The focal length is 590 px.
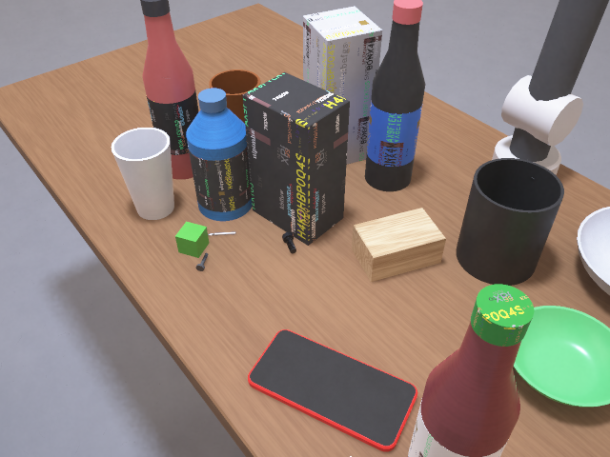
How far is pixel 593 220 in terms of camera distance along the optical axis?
2.159ft

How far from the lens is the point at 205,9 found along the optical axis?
264.9cm

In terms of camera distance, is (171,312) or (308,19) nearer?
(171,312)

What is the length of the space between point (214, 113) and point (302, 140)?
11.3 cm

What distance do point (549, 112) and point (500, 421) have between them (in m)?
0.43

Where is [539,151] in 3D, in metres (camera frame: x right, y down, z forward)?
(0.287, -0.094, 0.728)

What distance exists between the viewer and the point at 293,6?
2660 mm

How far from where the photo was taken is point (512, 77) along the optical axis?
2.17m

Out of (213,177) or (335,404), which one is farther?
(213,177)

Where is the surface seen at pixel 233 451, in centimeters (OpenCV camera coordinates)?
(-14.0, 43.2, 113.3)

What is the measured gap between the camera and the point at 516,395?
36.6cm

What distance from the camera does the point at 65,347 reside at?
1.31 m

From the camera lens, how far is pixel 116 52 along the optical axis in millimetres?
1036

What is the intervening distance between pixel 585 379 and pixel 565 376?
17mm

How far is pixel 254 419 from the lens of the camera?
52.2cm

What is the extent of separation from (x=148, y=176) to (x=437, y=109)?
45.7 cm
